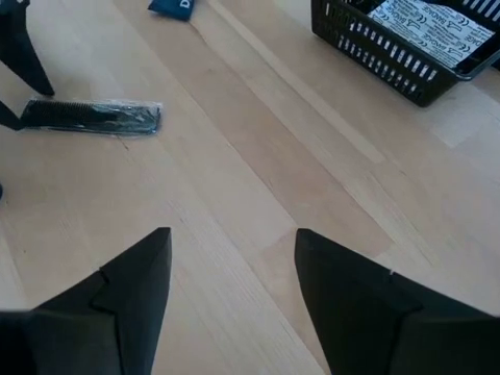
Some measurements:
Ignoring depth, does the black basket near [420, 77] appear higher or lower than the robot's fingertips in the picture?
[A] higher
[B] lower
A
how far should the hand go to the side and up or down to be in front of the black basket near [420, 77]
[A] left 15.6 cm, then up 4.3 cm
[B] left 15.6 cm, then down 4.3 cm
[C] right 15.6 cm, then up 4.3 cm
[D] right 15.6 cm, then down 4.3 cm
C
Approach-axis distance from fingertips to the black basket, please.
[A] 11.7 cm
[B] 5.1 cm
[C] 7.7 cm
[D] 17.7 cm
D
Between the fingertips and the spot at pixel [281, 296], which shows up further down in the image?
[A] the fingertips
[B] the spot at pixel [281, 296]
B
